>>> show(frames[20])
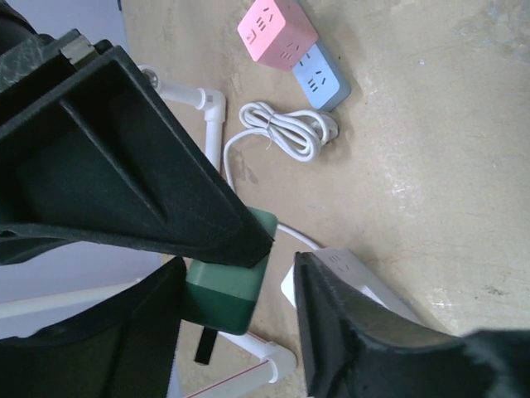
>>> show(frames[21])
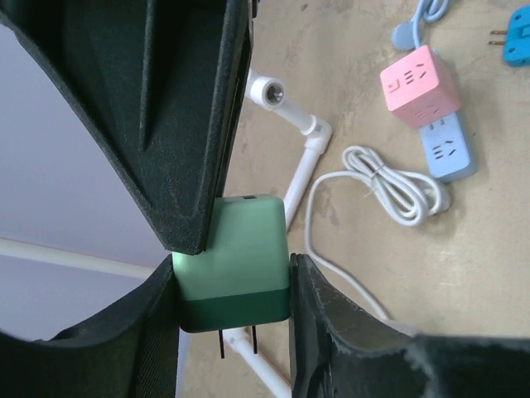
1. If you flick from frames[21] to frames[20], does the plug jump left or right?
left
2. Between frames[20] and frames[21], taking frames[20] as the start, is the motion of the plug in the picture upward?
no
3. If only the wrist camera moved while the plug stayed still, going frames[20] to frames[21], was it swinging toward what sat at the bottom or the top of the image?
the top
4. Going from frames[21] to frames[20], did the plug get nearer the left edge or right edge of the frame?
left edge
